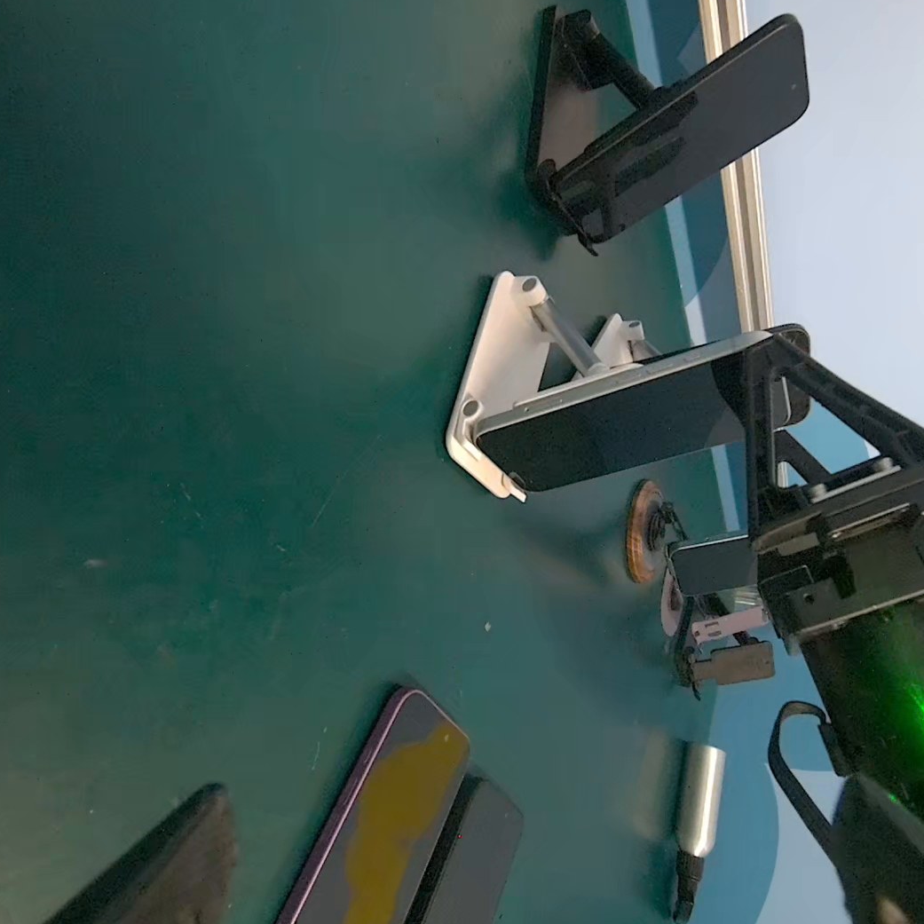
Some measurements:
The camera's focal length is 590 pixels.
The white stand at <497, 354> appears at a camera distance of 0.318 m.
The along-axis distance from the fingertips to the phone at <617, 427> works out to 0.204 m.
The phone at <617, 427> is positioned to the gripper's right.
From the hand's current position, the white stand at <497, 354> is to the left.
